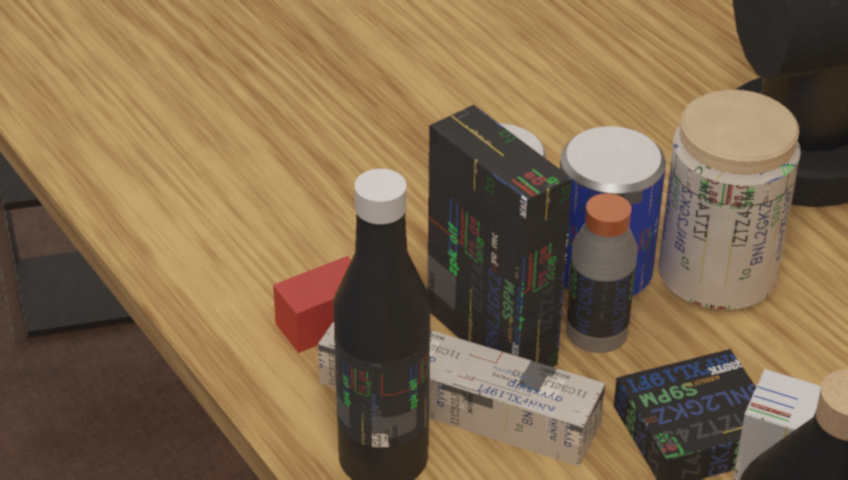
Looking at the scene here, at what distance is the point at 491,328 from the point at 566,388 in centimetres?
7.7

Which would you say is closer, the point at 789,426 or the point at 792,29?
the point at 789,426

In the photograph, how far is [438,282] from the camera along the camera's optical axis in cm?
128.3

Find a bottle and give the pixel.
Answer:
[382,341]

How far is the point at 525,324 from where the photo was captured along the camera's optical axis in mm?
1220

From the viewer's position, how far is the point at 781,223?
1277 mm

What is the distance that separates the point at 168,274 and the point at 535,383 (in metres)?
0.304

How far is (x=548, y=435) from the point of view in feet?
3.921

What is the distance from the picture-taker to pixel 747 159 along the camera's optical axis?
1.226m

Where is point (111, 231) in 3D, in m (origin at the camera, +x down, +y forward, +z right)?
(-0.006, 1.380, -0.237)

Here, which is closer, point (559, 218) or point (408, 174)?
point (559, 218)

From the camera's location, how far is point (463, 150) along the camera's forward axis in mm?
1184

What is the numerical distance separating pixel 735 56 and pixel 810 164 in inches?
7.78

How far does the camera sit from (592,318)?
126.3cm

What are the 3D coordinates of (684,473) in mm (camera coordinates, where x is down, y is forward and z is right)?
(152, 1184, 169)

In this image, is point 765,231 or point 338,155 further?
point 338,155

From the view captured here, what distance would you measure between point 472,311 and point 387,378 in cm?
15.6

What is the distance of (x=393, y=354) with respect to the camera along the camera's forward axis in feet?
3.634
